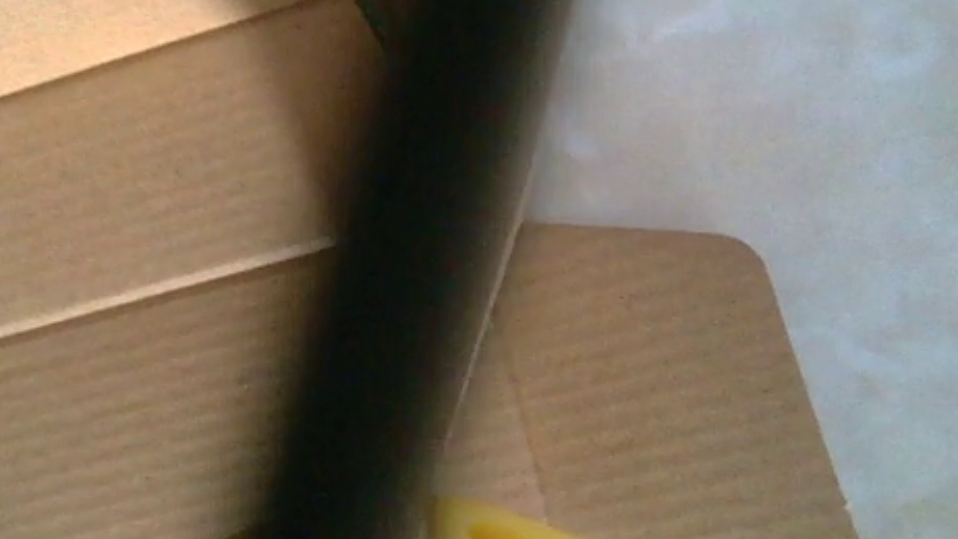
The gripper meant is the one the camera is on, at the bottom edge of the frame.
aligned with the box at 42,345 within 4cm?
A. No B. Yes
A.
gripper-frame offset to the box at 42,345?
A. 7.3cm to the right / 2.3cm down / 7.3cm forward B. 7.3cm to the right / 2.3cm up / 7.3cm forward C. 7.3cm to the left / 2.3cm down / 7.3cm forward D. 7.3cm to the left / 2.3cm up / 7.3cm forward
C.
